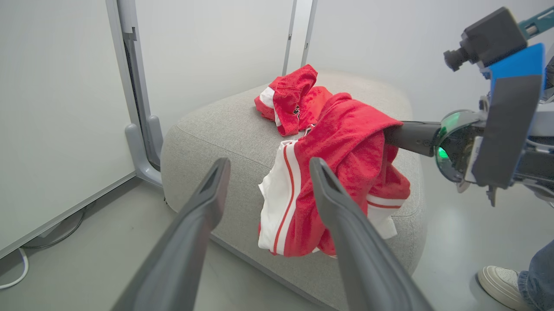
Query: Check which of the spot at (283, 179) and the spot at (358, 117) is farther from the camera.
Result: The spot at (283, 179).
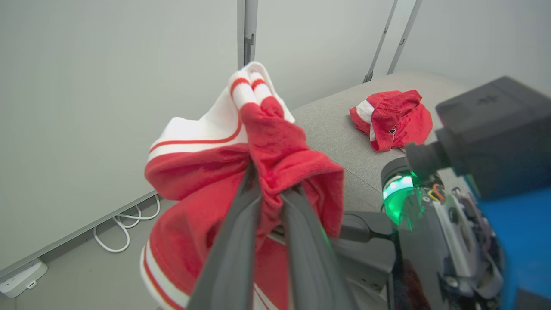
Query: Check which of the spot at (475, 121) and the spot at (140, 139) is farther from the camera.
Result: The spot at (140, 139).
